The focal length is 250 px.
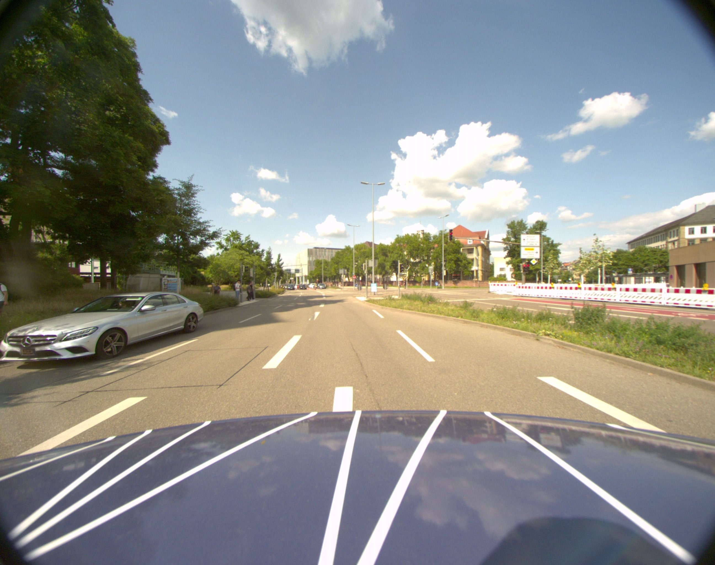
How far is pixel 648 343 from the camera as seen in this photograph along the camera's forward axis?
5278 millimetres

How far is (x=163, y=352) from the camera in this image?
664 cm

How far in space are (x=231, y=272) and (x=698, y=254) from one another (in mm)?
57713

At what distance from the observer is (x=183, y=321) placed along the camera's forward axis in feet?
26.6

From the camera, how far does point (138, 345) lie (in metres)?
6.39

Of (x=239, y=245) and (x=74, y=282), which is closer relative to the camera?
(x=74, y=282)

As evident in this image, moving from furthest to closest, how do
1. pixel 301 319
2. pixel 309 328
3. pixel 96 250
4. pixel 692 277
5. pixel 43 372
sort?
1. pixel 692 277
2. pixel 96 250
3. pixel 301 319
4. pixel 309 328
5. pixel 43 372

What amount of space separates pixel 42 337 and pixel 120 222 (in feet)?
47.2

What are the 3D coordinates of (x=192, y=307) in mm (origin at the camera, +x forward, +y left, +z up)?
(8802, 5839, -762)

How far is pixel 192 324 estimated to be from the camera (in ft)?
28.0

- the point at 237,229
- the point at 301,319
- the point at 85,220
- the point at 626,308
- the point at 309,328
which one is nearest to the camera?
the point at 309,328

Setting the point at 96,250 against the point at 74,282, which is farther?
the point at 74,282

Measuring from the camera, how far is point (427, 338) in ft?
23.6

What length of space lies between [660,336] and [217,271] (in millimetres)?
50732

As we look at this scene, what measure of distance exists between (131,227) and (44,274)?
12610 mm

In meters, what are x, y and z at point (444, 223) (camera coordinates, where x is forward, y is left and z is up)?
(42.33, -14.37, 10.45)

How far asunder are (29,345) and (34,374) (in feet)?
2.45

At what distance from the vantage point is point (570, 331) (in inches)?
268

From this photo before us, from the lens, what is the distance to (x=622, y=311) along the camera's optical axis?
12.3 meters

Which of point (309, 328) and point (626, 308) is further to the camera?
point (626, 308)

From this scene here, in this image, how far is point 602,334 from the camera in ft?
19.5

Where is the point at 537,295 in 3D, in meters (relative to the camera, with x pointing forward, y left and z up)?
(22.01, -15.65, -0.88)

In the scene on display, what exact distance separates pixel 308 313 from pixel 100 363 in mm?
8896
